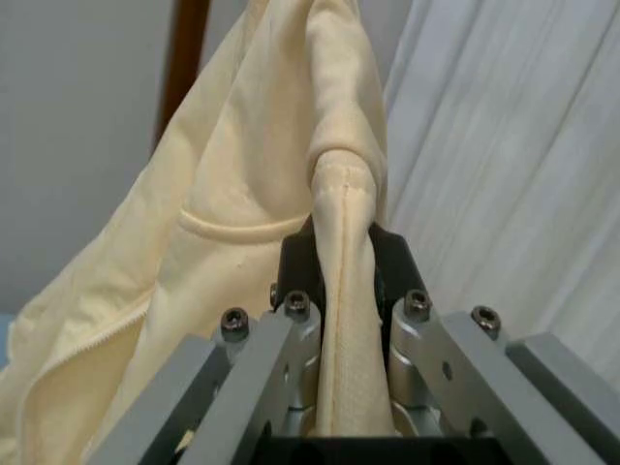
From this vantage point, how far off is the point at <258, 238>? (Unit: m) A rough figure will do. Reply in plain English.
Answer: Looking through the camera, the point at <258, 238> is about 0.16 meters away.
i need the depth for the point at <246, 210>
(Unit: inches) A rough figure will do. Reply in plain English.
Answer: The distance between the lens and the point at <246, 210> is 6 inches.
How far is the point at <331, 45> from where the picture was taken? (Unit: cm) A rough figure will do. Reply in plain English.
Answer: The z-distance from the camera to the point at <331, 45> is 14 centimeters.
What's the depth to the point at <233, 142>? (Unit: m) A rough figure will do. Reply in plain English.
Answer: From the viewpoint of this photo, the point at <233, 142> is 0.17 meters away.
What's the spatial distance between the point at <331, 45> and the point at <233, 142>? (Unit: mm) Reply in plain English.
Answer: The distance separating the point at <331, 45> and the point at <233, 142> is roughly 64 millimeters.
